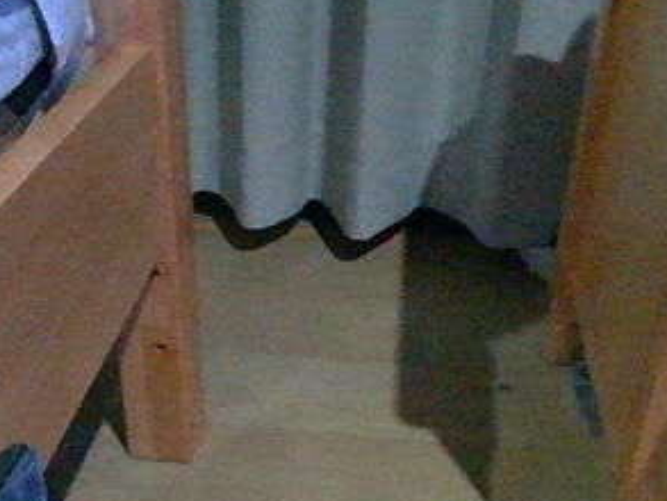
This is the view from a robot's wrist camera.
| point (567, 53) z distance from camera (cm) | 97 |
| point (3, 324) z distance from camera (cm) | 41 |
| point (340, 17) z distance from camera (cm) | 102 |
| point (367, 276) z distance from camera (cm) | 111 |
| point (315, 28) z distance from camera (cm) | 103 |
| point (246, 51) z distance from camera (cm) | 101 |
